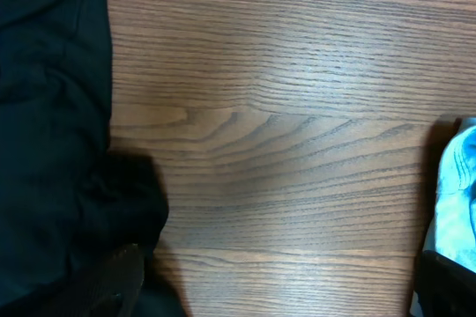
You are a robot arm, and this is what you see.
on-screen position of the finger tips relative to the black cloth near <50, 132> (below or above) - below
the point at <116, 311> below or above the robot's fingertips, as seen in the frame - below
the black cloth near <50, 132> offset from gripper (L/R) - 16.1 cm left
